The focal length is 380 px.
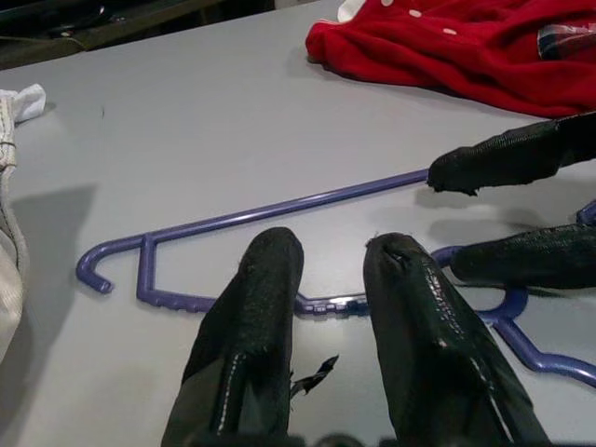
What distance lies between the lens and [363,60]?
361mm

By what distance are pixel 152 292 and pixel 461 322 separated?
15.6cm

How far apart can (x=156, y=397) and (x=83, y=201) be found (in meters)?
0.17

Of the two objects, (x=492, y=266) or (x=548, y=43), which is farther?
(x=548, y=43)

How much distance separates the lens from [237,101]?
365 millimetres

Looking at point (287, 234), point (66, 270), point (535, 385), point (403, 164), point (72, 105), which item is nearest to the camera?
point (287, 234)

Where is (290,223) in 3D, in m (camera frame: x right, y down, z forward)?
(-0.005, 0.000, 0.218)

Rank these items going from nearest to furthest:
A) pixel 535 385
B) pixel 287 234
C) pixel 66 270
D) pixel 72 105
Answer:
pixel 287 234 < pixel 535 385 < pixel 66 270 < pixel 72 105

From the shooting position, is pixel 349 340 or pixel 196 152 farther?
pixel 196 152

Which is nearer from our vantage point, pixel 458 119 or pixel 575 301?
pixel 575 301

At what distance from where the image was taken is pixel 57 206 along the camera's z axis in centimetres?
25.9

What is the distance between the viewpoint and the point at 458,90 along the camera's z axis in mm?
314

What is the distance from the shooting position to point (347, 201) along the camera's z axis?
0.748 feet

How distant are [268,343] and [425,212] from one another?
17.1cm

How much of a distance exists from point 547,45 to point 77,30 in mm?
1343

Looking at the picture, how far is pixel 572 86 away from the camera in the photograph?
0.864 feet

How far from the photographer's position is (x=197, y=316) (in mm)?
174

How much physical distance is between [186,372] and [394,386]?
40 mm

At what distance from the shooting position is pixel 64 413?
0.475 feet

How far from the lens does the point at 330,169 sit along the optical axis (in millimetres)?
257

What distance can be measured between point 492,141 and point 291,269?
14.6 centimetres

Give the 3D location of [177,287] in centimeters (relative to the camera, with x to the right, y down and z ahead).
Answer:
(-6.0, 3.2, 18.9)

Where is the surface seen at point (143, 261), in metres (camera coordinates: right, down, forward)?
(-0.083, 0.020, 0.203)
